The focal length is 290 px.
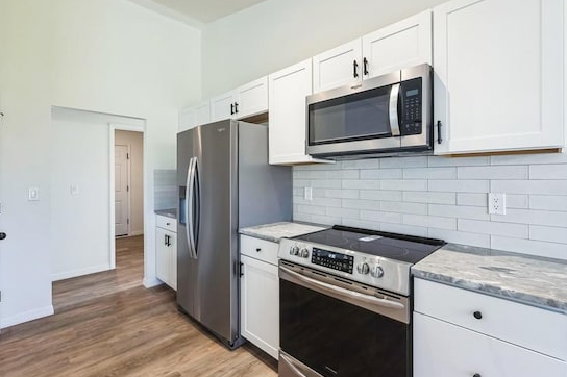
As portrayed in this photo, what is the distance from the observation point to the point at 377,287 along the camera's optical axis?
148cm

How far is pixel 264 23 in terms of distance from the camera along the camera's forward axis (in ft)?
10.3

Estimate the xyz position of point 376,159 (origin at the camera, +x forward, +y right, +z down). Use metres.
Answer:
(2.21, 0.68, -0.22)

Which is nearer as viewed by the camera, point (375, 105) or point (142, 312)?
point (375, 105)

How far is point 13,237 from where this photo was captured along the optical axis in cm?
254

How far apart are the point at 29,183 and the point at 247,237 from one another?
218 cm

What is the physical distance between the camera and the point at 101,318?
273 cm

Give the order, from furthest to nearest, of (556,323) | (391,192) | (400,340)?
(391,192) > (400,340) > (556,323)

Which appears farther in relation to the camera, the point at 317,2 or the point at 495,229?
the point at 317,2

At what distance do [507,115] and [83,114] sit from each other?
160 inches

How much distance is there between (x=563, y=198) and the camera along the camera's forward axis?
1518mm

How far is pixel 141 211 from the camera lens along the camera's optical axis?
633 centimetres

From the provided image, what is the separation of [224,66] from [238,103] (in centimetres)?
111

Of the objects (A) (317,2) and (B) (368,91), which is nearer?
(B) (368,91)

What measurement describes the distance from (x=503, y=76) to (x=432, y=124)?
35 centimetres

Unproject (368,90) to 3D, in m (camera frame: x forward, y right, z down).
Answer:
(1.77, 0.50, -0.59)

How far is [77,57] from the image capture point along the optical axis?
291 cm

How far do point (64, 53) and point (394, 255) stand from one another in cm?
352

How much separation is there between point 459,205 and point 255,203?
141 centimetres

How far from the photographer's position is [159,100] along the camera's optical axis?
358 cm

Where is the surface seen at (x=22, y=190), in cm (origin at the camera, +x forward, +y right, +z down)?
(258, -242, 1)

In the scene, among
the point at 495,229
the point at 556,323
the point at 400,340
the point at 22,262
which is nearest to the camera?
the point at 556,323

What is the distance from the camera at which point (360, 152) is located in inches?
73.6
